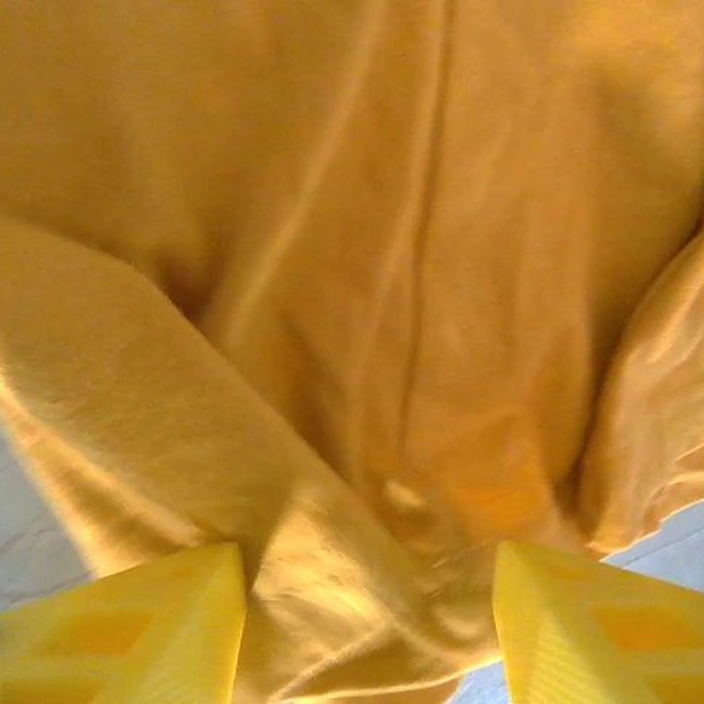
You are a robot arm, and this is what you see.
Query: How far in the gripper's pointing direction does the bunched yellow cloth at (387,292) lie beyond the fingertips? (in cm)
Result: The bunched yellow cloth: 2.9cm.
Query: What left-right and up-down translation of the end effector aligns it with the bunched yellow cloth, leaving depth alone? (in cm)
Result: It needs 0.4cm to the right and 3.7cm up.
